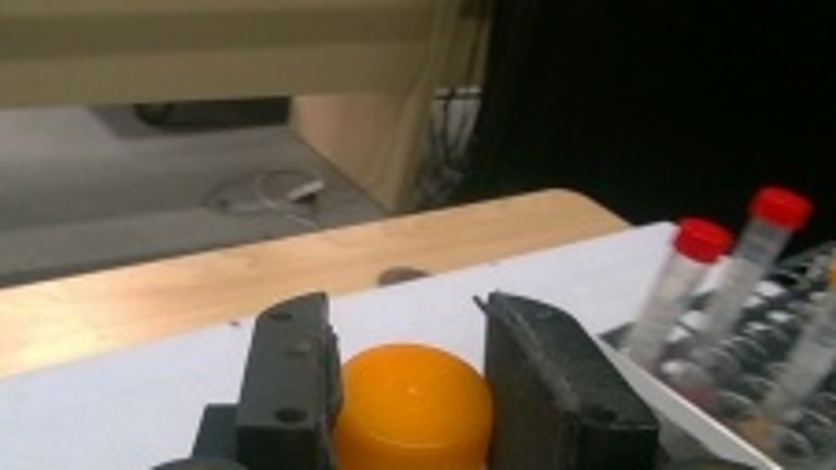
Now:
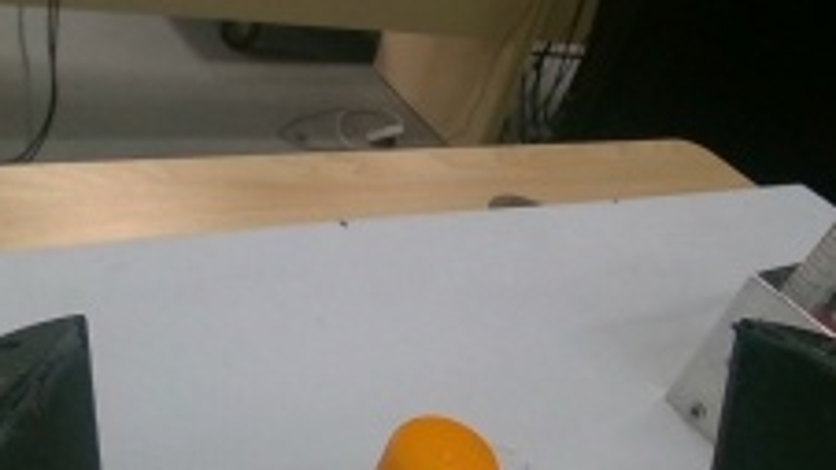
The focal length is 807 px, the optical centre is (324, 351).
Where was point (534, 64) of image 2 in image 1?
[441, 107]
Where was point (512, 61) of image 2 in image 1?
[417, 109]
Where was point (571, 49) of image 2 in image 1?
[472, 91]
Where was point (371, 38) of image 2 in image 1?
[282, 101]
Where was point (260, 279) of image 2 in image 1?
[158, 391]
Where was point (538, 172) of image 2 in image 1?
[423, 240]
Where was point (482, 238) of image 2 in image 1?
[368, 319]
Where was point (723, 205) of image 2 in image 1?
[595, 252]
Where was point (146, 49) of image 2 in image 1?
[63, 135]
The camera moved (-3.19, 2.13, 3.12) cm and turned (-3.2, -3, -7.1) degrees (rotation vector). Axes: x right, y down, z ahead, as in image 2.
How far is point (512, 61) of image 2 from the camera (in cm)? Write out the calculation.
Same point in image 1: (417, 109)
Lens distortion: small
Without the rotation = (417, 109) rotated by (3.2, 3, 7.1) degrees = (495, 73)
Disparity in x = 495 - 512 = -17 px
Pixels from centre = 495 - 324 = 171 px
Depth = (focal length · move right - pixels from centre · move ahead) / disparity = (807 · (-3.19) - 171 · 3.12) / (-17) = (-2574.33 - 533.52) / (-17) = -3107.85 / (-17) = 182.8 cm
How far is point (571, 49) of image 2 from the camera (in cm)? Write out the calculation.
Same point in image 1: (472, 91)
Lens distortion: small
Without the rotation = (472, 91) rotated by (3.2, 3, 7.1) degrees = (554, 61)
Disparity in x = 554 - 571 = -17 px
Pixels from centre = 554 - 324 = 230 px
Depth = (focal length · move right - pixels from centre · move ahead) / disparity = (807 · (-3.19) - 230 · 3.12) / (-17) = (-2574.33 - 717.6) / (-17) = -3291.93 / (-17) = 193.6 cm
